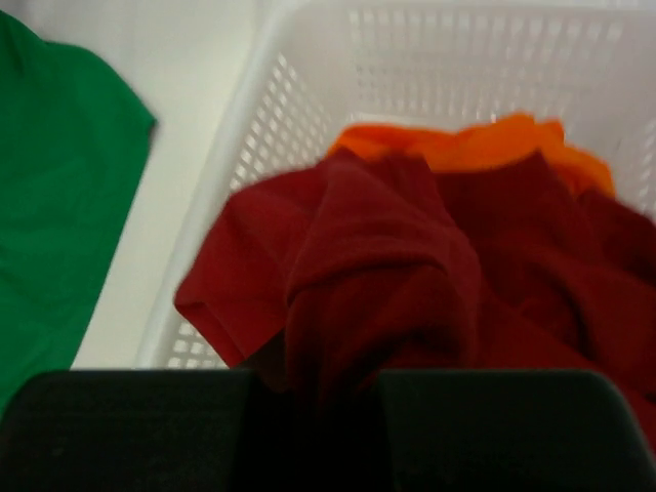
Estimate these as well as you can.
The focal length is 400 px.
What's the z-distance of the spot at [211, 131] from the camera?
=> Around 0.385 m
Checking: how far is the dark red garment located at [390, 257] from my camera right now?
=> Around 0.096 m
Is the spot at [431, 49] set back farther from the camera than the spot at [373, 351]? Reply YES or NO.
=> YES
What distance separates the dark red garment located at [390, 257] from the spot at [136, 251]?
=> Around 0.338 m
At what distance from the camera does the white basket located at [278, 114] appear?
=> Around 0.281 m
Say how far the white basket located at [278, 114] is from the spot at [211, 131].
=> Around 0.132 m
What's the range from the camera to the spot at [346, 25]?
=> Around 0.275 m
